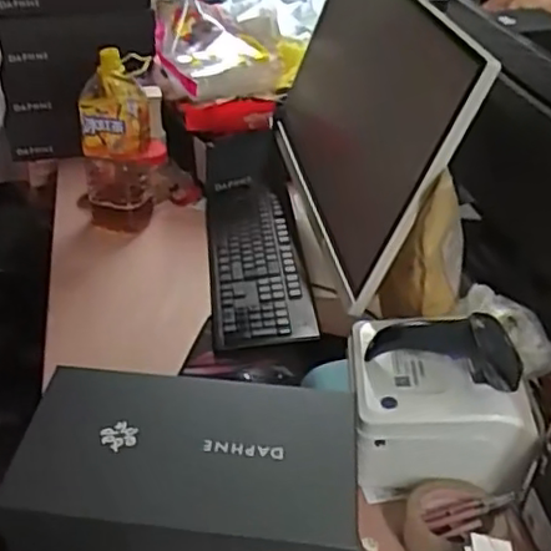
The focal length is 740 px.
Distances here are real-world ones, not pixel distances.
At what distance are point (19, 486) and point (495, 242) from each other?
79.2cm

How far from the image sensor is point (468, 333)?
793 mm

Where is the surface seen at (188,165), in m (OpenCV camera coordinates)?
(-0.159, -0.201, 1.359)

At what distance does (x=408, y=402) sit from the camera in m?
0.810

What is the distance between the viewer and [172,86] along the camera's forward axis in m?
1.428

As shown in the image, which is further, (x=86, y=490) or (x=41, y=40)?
(x=41, y=40)

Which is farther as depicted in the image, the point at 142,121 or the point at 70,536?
the point at 142,121

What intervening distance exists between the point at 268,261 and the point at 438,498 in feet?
1.581

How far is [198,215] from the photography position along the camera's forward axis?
1356mm

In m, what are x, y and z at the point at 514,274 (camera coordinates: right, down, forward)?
(0.351, 0.000, 1.137)

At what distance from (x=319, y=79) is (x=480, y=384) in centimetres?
79.9

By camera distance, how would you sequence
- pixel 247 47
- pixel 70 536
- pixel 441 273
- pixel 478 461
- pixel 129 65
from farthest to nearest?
pixel 247 47, pixel 129 65, pixel 441 273, pixel 478 461, pixel 70 536

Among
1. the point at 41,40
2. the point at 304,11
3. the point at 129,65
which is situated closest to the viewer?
the point at 129,65

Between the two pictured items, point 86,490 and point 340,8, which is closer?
point 86,490

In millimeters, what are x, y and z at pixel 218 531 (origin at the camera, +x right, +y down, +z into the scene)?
(-45, 205, 583)

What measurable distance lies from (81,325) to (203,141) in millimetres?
395

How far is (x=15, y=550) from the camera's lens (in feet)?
2.026

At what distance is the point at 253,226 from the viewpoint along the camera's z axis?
123.8 cm

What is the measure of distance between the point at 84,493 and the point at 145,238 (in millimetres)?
758

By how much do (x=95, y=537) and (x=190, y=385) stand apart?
0.569 feet

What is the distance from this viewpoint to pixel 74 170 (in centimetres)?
135.8

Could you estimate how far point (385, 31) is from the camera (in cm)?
125.7

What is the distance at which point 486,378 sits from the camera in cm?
81.7
